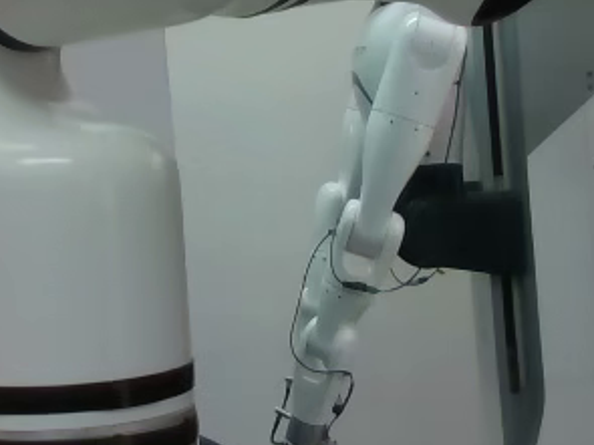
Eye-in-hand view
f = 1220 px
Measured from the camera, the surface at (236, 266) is 2.68 meters away.
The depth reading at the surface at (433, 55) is 1.90 meters.
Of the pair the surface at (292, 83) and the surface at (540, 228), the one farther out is the surface at (292, 83).
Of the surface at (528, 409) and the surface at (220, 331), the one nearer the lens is the surface at (528, 409).
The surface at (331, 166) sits 2.66 meters from the camera.
